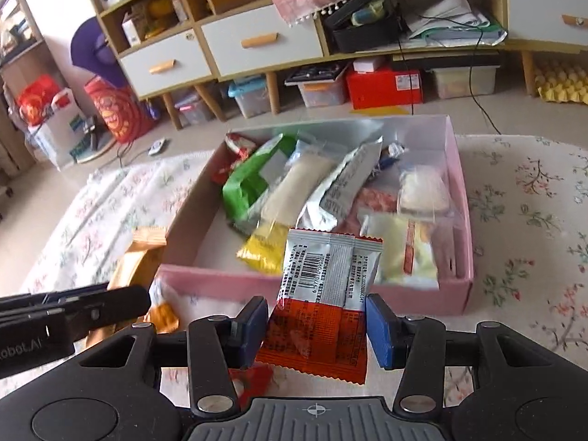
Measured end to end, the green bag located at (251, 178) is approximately 0.100 metres.
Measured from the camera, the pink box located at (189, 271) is 0.254 metres away.
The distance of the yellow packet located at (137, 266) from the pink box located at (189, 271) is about 0.079 metres.
